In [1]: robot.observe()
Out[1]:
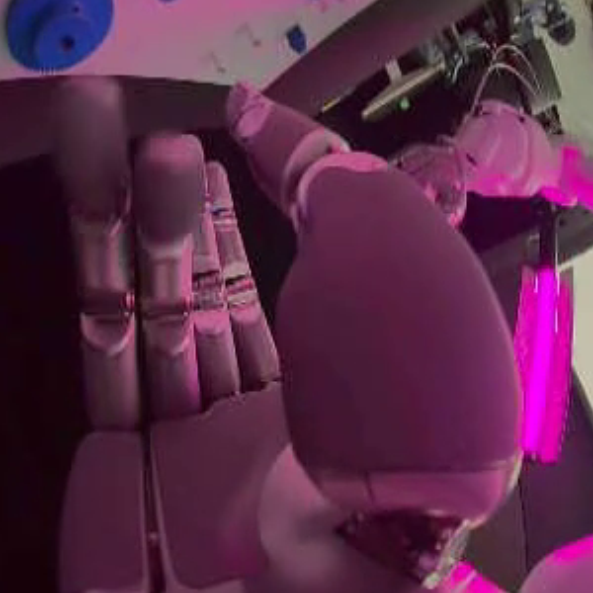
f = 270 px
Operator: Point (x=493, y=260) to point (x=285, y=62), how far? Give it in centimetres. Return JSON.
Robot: {"answer_cm": 256.9}
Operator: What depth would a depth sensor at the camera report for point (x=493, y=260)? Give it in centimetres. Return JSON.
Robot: {"answer_cm": 209.8}
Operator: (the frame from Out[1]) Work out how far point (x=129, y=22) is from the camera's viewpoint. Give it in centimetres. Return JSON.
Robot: {"answer_cm": 11.4}
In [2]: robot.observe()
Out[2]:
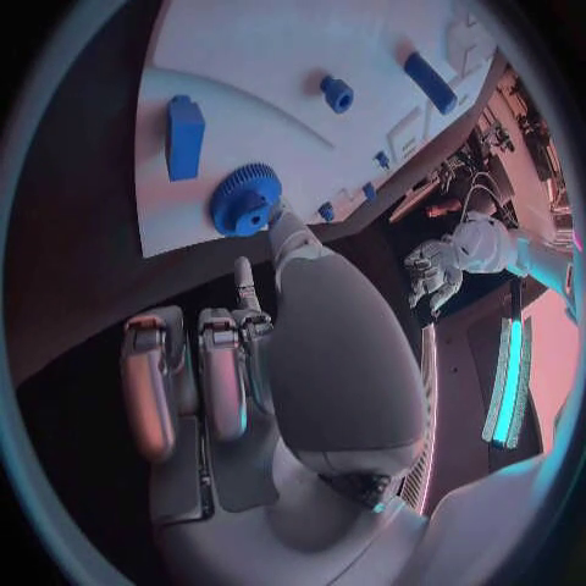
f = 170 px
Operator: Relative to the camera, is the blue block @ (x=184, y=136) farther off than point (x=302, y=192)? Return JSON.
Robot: {"answer": false}
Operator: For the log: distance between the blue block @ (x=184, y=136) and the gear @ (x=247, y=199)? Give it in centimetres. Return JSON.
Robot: {"answer_cm": 7.0}
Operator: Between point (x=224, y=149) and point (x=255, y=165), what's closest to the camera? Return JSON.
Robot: {"answer": "point (x=224, y=149)"}
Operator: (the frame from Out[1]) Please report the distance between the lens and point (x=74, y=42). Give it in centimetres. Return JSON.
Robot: {"answer_cm": 8.4}
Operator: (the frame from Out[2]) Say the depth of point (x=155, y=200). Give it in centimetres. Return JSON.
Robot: {"answer_cm": 7.6}
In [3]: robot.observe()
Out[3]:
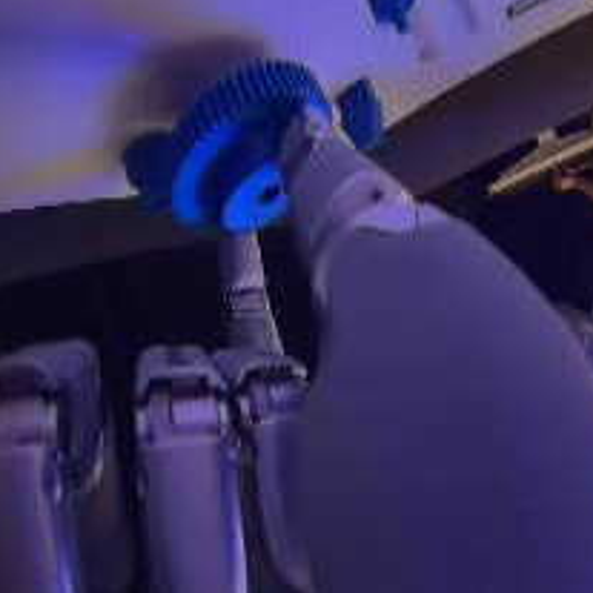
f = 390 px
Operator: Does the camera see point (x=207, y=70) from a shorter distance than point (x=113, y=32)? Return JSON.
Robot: {"answer": false}
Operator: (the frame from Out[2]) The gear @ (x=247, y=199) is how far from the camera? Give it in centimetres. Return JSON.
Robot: {"answer_cm": 11.1}
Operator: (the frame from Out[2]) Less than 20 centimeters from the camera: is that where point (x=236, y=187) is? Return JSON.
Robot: {"answer": true}
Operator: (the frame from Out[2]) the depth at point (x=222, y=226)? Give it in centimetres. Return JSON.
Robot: {"answer_cm": 12.2}
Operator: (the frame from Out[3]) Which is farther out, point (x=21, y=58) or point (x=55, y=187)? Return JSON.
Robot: {"answer": "point (x=55, y=187)"}
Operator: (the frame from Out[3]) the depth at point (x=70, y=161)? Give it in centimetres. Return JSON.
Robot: {"answer_cm": 13.4}
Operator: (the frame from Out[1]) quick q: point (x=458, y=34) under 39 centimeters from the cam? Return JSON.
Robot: {"answer": false}
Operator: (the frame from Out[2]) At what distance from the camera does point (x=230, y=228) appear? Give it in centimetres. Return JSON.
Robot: {"answer_cm": 12.5}
